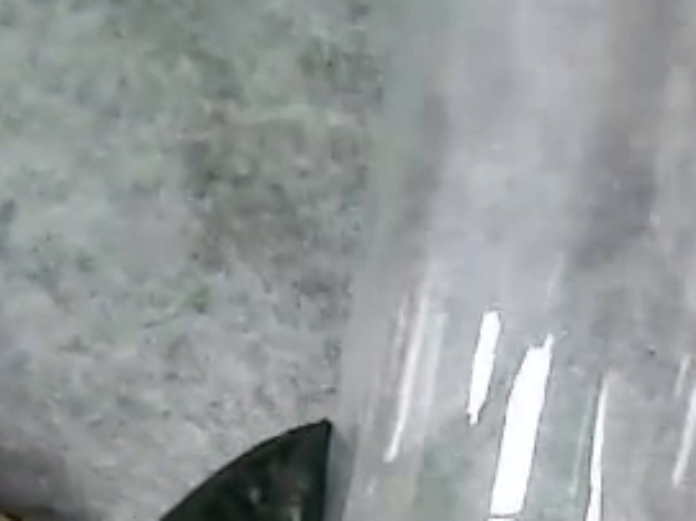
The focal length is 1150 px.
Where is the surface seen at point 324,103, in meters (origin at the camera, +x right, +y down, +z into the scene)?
(-0.003, -0.019, 0.140)

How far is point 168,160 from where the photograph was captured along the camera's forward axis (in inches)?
5.88

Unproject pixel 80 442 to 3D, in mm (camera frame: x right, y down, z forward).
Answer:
(-36, 25, 167)

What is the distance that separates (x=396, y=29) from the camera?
5.28 inches

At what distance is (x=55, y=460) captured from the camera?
6.68 inches

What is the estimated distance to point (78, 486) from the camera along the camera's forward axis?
17.0cm

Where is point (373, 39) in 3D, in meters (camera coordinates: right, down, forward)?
(0.003, -0.026, 0.136)

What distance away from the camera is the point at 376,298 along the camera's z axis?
0.140 metres

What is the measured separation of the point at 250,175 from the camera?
146mm

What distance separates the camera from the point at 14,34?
0.494 ft

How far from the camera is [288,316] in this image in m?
0.151

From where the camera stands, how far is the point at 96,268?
0.517 feet
